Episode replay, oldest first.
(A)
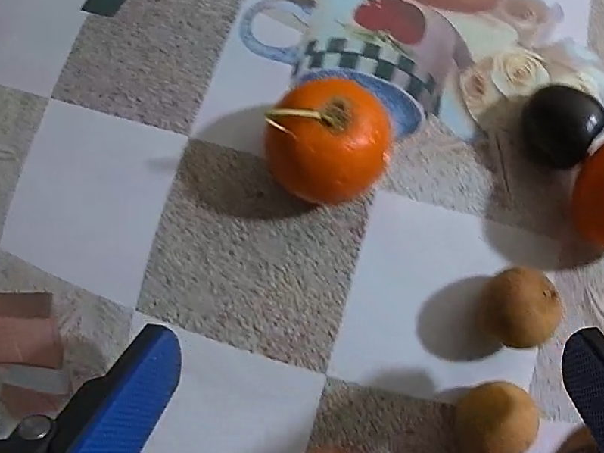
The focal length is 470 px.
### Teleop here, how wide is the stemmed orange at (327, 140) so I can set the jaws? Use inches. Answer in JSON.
{"answer_in": 1.5}

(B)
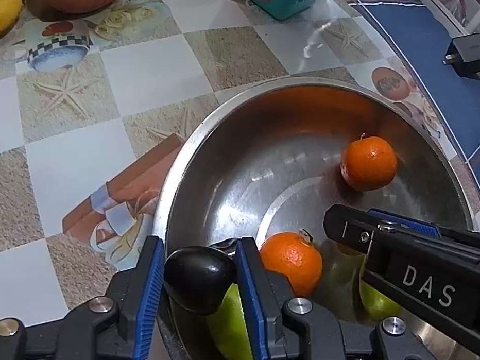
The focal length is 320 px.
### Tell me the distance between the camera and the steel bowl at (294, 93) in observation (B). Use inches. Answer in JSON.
{"answer_in": 7.7}

